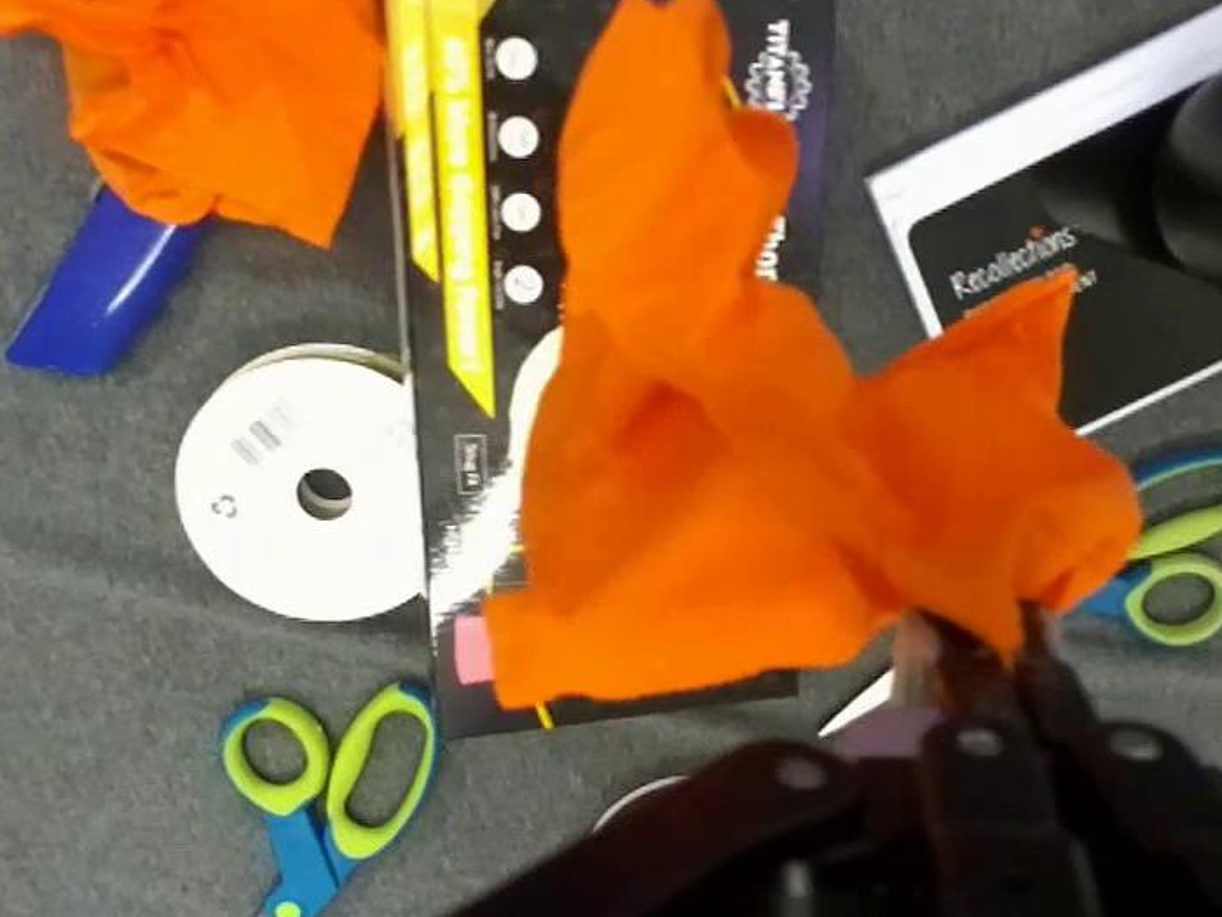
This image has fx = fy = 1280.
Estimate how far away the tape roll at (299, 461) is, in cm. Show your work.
Real span: about 10.1 cm
Edge pixels: (286, 352), (306, 619)
Apparent span = sqrt((306 - 286)^2 + (619 - 352)^2) = 268 px
Distance = focal length * real span / apparent span = 1280 * 10.1 / 268 = 48.2 cm
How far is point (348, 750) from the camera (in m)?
0.520
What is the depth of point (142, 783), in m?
0.518
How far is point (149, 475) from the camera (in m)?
0.468
